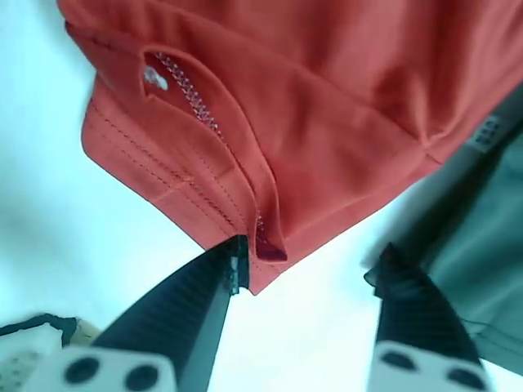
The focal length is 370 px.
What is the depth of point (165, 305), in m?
0.096
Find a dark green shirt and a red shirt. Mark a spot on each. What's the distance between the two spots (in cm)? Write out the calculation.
Dark green shirt: pixel (482, 261), depth ~ 14.9 cm
Red shirt: pixel (310, 122), depth ~ 14.3 cm
Gap across the image ~ 8.8 cm
Depth gap = 14.9 - 14.3 = 0.6 cm
Distance = sqrt(gap across the image**2 + depth gap**2) = sqrt(8.8**2 + 0.6**2) = 8.8 cm
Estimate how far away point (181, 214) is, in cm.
16.5
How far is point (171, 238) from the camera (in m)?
0.172
